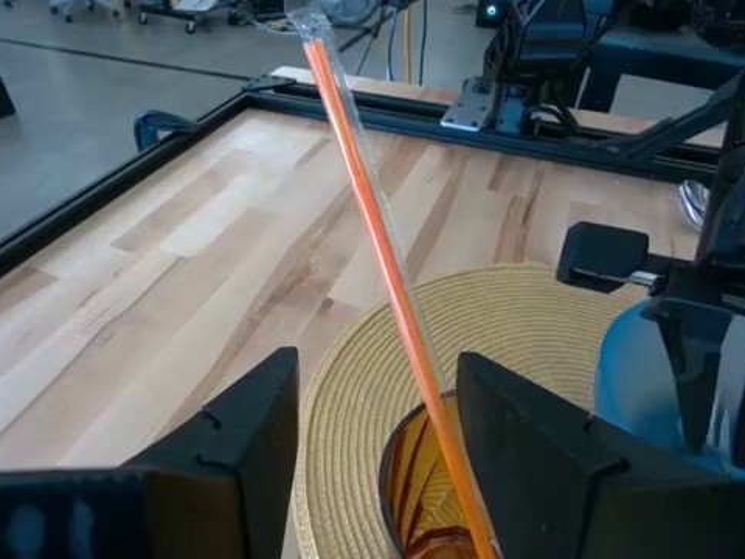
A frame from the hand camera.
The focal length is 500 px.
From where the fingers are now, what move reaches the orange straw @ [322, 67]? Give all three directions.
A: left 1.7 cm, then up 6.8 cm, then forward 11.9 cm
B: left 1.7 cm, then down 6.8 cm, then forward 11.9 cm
A
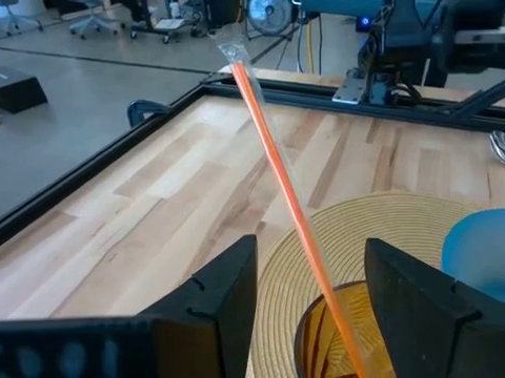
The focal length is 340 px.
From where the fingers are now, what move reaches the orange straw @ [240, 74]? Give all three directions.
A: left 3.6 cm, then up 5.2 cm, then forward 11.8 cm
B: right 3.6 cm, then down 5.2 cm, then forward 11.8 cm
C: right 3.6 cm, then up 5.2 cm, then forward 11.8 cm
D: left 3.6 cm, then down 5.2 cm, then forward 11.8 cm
A
